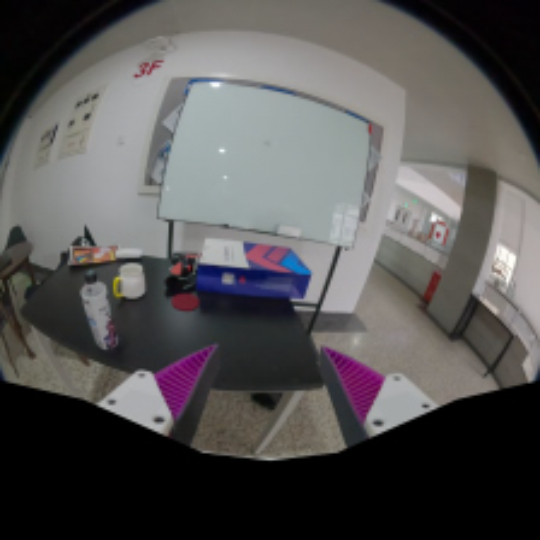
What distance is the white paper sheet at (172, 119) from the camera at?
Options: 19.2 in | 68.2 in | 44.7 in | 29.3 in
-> 44.7 in
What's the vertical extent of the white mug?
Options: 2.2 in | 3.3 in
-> 3.3 in
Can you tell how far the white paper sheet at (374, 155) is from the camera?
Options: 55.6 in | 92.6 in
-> 55.6 in
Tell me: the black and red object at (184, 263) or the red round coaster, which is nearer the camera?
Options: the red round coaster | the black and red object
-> the red round coaster
